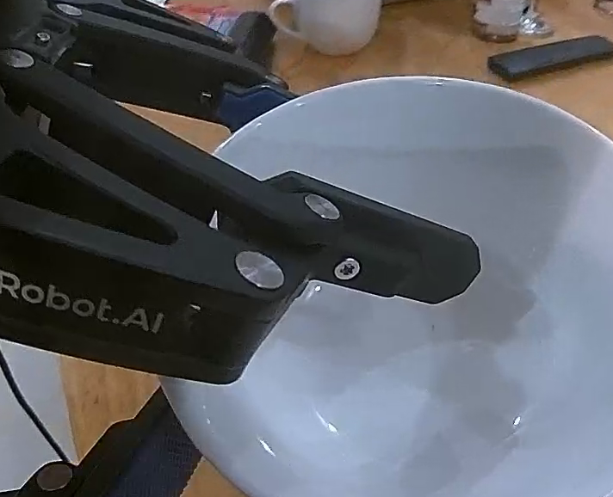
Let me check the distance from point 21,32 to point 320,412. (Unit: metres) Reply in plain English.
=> It's about 0.112 meters.
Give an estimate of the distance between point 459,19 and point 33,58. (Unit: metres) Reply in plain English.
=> Estimated: 0.512 meters.
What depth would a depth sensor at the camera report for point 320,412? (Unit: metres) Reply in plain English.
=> That's 0.133 meters.
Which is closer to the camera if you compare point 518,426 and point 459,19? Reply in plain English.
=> Looks like point 518,426.
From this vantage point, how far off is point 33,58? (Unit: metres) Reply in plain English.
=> I'd estimate 0.083 meters.
